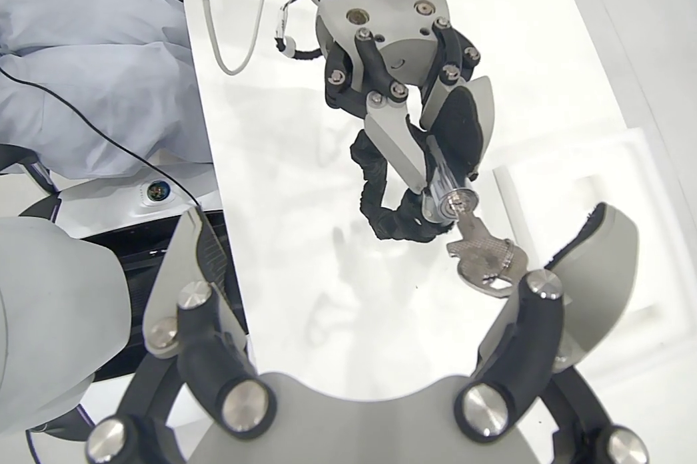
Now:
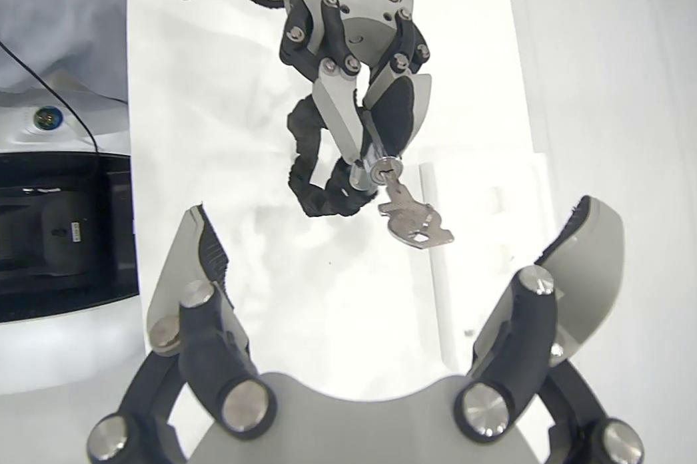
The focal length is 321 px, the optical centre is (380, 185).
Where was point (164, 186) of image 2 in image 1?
[255, 234]
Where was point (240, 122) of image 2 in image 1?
[308, 164]
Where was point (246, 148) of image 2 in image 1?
[318, 186]
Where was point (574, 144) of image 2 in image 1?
[675, 101]
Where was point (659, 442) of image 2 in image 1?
out of view
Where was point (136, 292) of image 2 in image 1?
[251, 330]
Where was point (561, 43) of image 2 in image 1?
out of view
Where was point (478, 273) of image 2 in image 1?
hidden
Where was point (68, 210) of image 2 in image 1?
hidden
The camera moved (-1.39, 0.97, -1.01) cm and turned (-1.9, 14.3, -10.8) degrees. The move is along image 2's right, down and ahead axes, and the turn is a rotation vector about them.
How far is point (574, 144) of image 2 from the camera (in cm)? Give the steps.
In image 1: (675, 101)
Lens distortion: too large to triangulate
Depth ≈ 136.6 cm
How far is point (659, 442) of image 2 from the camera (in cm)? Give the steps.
In image 1: out of view, so can't triangulate
Depth ≈ 133.8 cm
